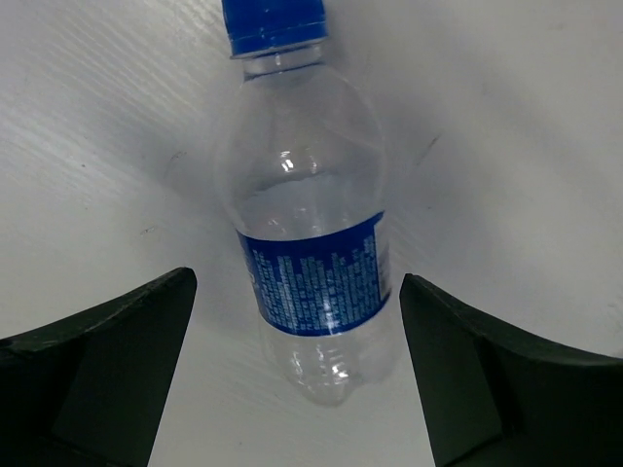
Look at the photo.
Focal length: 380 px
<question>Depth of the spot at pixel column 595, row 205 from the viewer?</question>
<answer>7.8 inches</answer>
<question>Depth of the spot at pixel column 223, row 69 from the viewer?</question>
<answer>6.0 inches</answer>
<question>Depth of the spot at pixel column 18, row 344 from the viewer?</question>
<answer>2.9 inches</answer>
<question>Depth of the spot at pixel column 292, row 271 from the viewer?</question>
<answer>5.0 inches</answer>
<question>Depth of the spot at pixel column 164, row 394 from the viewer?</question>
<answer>4.8 inches</answer>
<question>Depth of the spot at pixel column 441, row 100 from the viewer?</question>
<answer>6.6 inches</answer>
